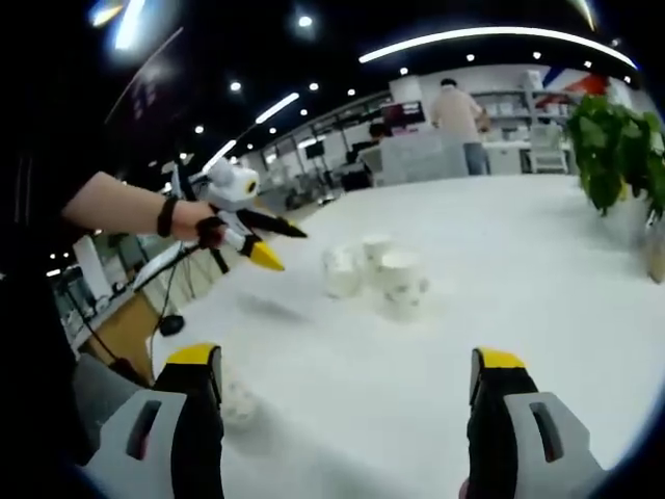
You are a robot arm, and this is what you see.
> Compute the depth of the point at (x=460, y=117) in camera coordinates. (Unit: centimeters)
167.4 centimeters
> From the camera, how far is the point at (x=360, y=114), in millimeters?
4632 millimeters
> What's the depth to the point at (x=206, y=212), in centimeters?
30.3 centimeters
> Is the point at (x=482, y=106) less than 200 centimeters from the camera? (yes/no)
No
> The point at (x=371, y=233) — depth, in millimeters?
584 millimeters
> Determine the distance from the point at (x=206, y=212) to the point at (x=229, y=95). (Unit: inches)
165.8 inches
